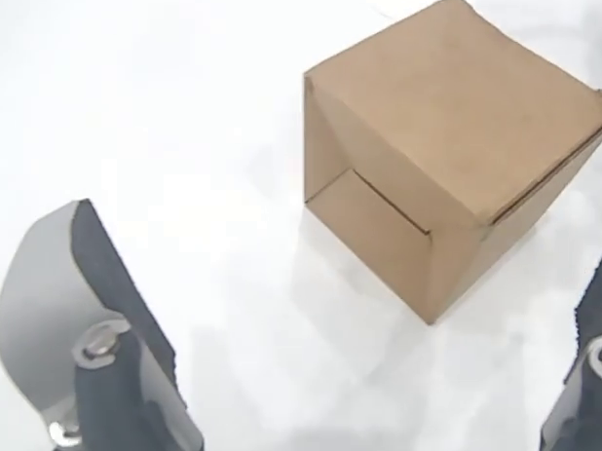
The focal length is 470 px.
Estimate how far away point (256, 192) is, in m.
0.224
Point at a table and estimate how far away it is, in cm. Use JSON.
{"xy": [64, 33], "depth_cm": 27.1}
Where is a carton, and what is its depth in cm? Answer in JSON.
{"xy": [456, 141], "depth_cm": 15.0}
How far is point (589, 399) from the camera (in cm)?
7.9
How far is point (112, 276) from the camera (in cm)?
9.1
